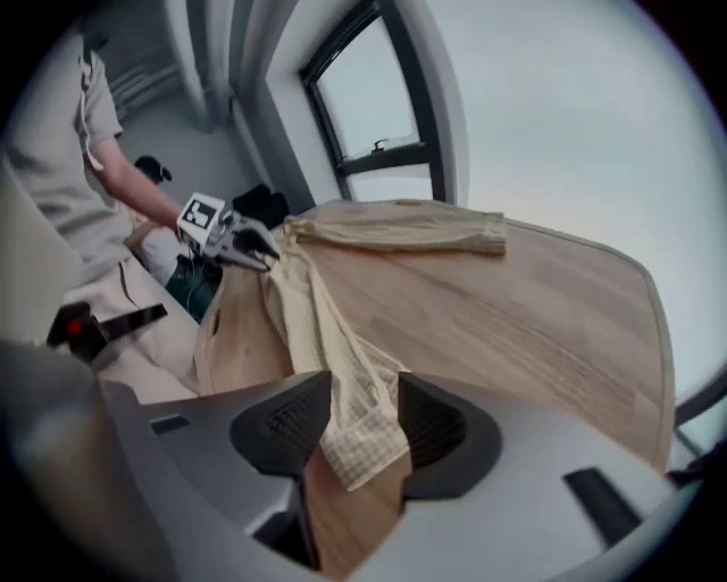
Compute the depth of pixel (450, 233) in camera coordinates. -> Pixel (450, 233) is at a depth of 0.333m.
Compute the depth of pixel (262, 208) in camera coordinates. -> Pixel (262, 208) is at a depth of 1.275m.
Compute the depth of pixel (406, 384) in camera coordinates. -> Pixel (406, 384) is at a depth of 0.094m.
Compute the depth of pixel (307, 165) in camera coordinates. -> Pixel (307, 165) is at a depth of 1.113m.
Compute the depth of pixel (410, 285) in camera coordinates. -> Pixel (410, 285) is at a depth of 0.253m.
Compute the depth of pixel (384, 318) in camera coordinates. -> Pixel (384, 318) is at a depth of 0.220m.
